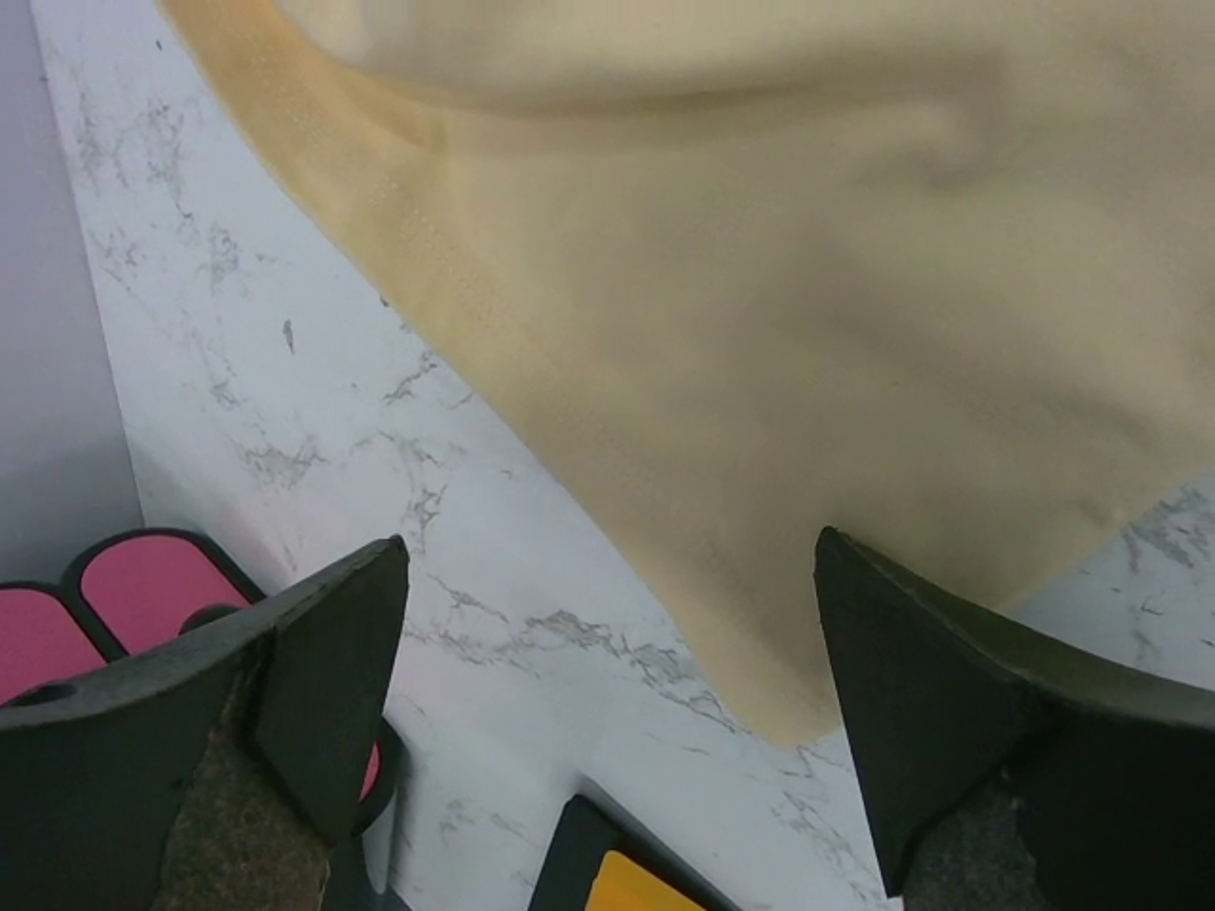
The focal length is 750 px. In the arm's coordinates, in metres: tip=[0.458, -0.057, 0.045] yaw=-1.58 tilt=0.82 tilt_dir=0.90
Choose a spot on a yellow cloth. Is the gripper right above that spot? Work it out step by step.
Yellow cloth: at (786, 266)
Spot straight below the gripper: (694, 499)
Error right in the picture ~ 0.019 m
Error up in the picture ~ 0.054 m
Picture right, in the arm's axes = (cos(yaw), sin(yaw)) = (cos(-1.58), sin(-1.58)) = (-0.009, -1.000)
Picture up, in the arm's axes = (-sin(yaw), cos(yaw)) = (1.000, -0.009)
Move = error right * picture right + error up * picture up = 0.019 * (-0.009, -1.000) + 0.054 * (1.000, -0.009) = (0.054, -0.019) m
Goal = tip + move = (0.458, -0.057) + (0.054, -0.019) = (0.512, -0.076) m
Distance to move = sqrt(0.054**2 + (-0.019)**2) = 0.057 m
Lined up (within 0.02 m)? 0.057 >= 0.02, so no
